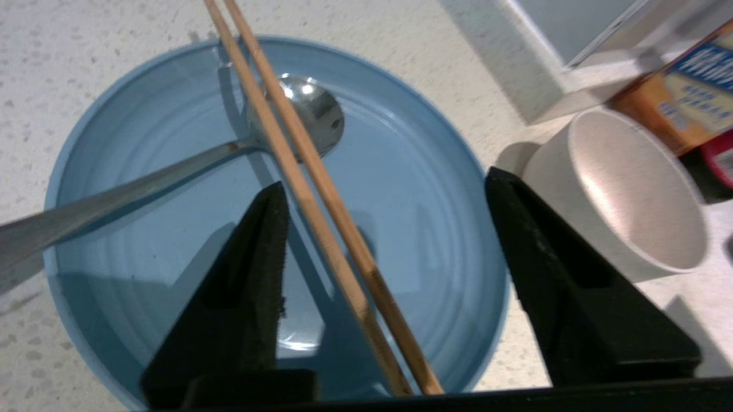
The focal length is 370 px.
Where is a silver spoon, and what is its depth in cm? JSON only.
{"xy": [321, 117], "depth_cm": 20.2}
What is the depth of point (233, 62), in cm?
18.4
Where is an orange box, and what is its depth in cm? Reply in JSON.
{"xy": [681, 97], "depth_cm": 31.3}
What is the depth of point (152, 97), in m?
0.17
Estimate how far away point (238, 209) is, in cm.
17.7
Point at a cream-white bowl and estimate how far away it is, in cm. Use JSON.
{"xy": [630, 194], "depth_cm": 26.9}
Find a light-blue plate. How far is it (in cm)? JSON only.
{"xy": [413, 188], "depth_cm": 21.7}
